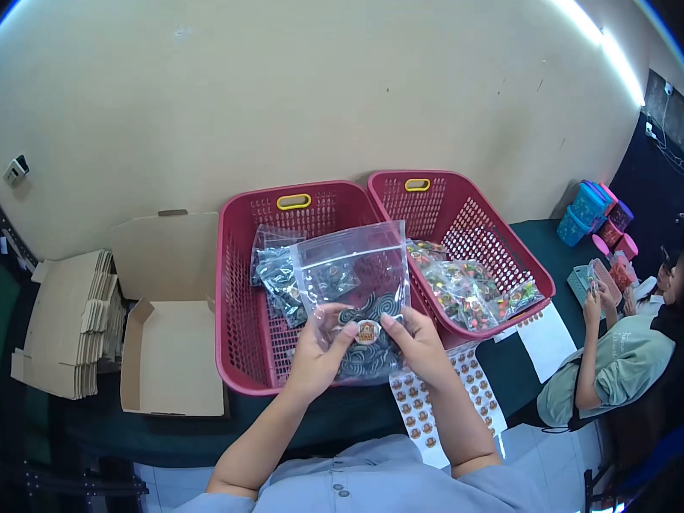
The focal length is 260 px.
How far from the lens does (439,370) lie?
0.965 feet

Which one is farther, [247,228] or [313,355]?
[247,228]

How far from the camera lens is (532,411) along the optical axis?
2.038 ft

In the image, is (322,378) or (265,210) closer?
(322,378)

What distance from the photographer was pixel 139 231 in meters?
0.645

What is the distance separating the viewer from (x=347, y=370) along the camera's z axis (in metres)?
0.333

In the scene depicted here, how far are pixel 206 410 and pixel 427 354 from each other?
0.539 metres

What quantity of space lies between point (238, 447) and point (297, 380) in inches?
6.07

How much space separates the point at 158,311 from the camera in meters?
0.696

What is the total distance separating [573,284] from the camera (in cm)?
96.3

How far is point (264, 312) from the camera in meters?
0.810

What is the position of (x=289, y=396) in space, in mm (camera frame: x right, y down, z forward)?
(-64, 174, 289)

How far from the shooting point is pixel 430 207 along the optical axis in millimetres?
923

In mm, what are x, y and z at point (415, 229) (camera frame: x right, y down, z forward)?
(285, -107, 992)

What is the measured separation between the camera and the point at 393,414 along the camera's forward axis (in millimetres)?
663

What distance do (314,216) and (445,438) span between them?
708 millimetres

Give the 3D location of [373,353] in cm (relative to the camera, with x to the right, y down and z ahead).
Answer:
(4.2, 12.7, 32.7)

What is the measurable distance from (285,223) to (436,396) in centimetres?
66.7

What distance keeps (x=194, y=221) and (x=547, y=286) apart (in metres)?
1.072

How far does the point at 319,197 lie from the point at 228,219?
0.285 metres
